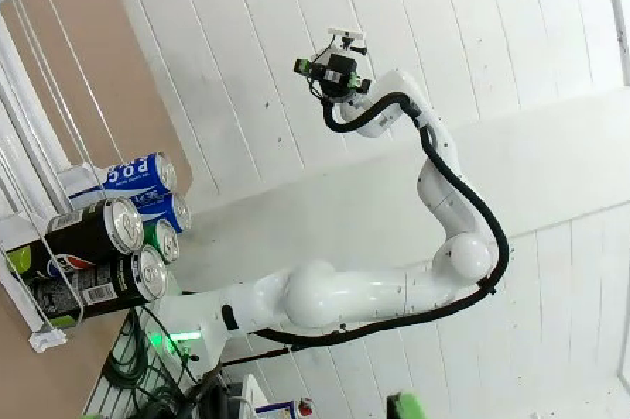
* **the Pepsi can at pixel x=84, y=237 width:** 5 cm
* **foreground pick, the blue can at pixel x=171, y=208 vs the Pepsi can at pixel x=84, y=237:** the Pepsi can
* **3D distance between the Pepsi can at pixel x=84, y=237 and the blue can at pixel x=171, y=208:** 17 cm
